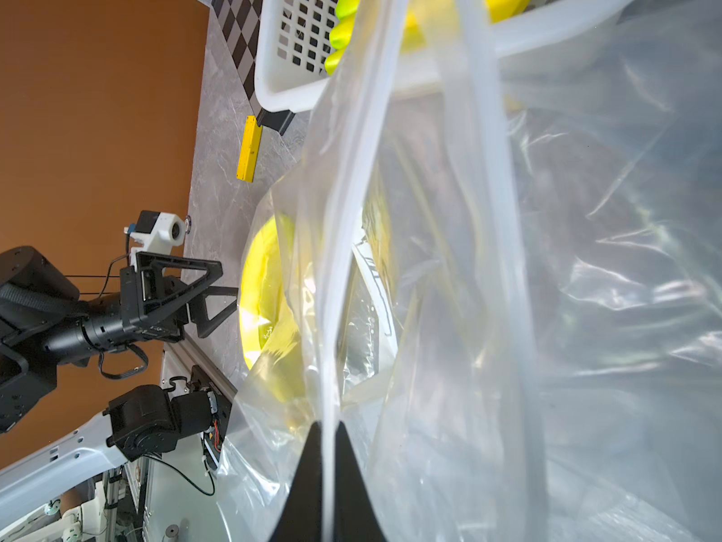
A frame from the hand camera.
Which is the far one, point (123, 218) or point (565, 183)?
Point (123, 218)
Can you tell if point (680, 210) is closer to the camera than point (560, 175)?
Yes
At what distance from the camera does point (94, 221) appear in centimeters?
Roughly 56.8 cm
